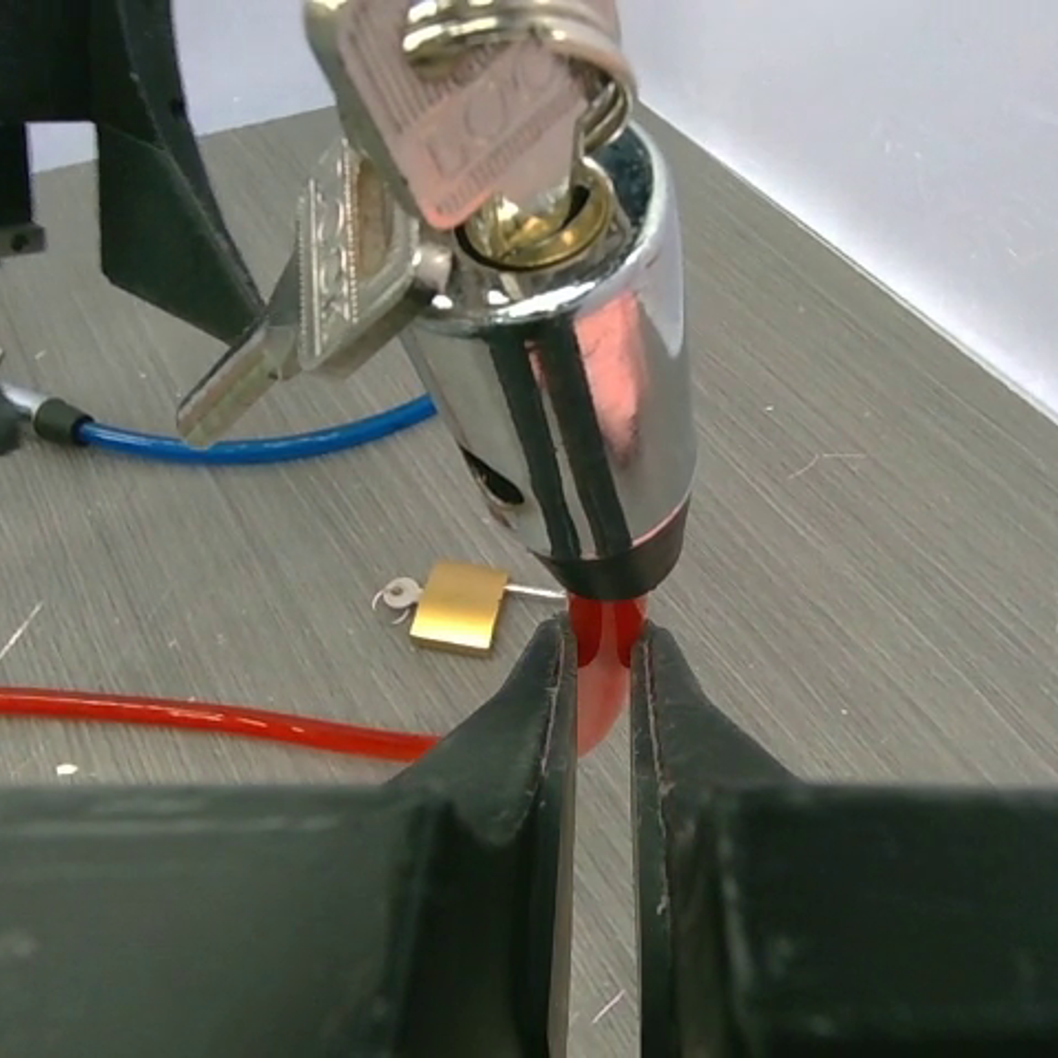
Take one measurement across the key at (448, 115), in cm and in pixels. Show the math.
Physical size ≈ 1.9 cm
Edges: (342, 115), (580, 115)
Size in pixels = 580 - 342 = 238 px
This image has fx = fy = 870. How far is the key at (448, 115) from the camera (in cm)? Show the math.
Distance = focal length · physical size / size in pixels = 870 · 1.9 / 238 = 6.9 cm
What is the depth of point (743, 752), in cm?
9.1
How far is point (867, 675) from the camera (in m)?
0.441
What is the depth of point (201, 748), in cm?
39.2
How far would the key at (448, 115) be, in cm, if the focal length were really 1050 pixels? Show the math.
Distance = focal length · physical size / size in pixels = 1050 · 1.9 / 238 = 8.4 cm
